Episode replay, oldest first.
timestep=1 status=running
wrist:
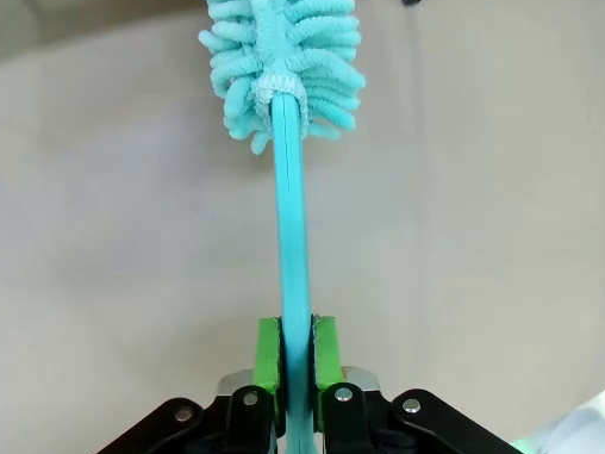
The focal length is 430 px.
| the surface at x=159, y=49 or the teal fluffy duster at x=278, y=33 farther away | surface at x=159, y=49 |
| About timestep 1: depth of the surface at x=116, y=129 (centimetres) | 29 |
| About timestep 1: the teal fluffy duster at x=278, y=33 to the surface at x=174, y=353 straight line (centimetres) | 23 |
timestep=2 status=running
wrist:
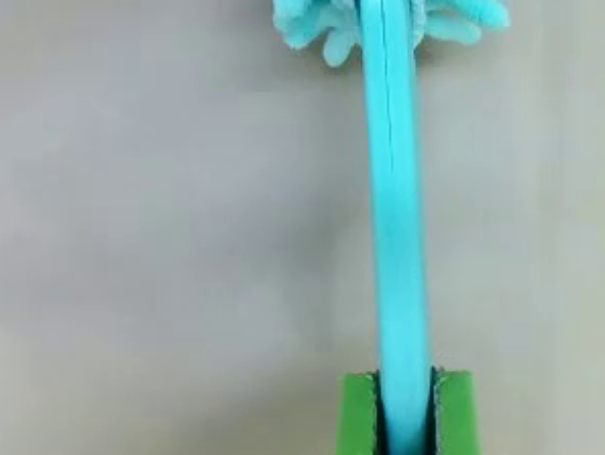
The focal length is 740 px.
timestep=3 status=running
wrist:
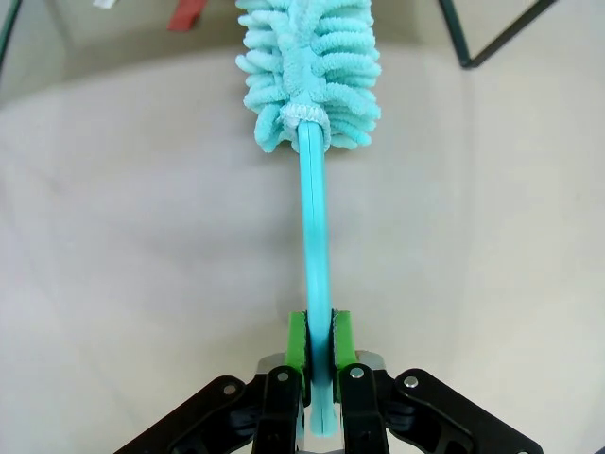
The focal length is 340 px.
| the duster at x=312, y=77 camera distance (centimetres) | 14 |
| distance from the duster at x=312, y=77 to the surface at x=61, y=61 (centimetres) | 21 |
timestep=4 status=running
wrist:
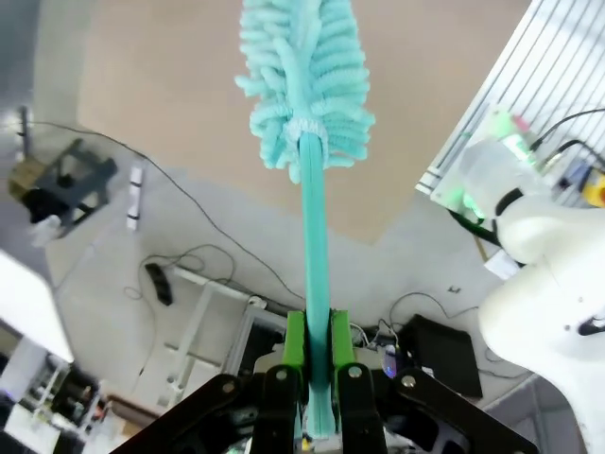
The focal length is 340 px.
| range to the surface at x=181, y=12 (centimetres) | 40 |
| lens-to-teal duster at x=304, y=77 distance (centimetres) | 15 |
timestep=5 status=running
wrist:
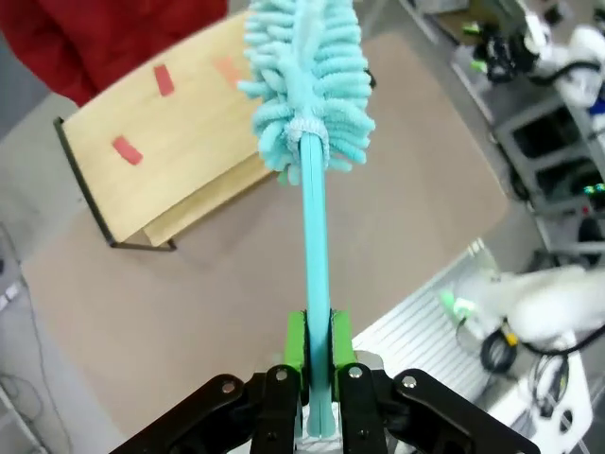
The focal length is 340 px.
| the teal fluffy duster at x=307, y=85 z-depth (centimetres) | 14 |
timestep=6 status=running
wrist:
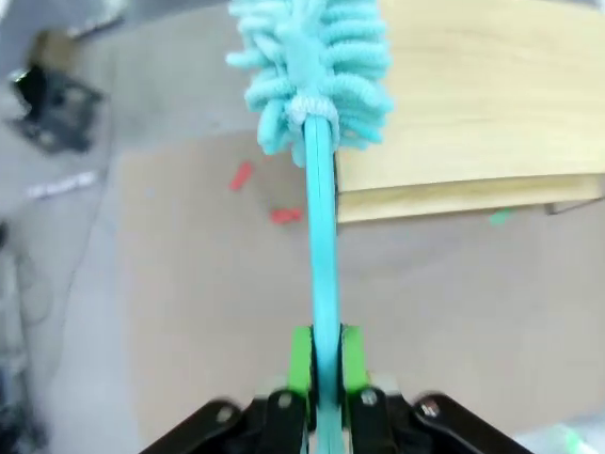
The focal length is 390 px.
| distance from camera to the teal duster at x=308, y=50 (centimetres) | 13 |
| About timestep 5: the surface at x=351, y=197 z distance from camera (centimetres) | 79 |
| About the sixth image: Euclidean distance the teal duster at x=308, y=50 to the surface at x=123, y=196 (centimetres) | 65 |
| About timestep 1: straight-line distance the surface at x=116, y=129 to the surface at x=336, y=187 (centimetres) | 17 |
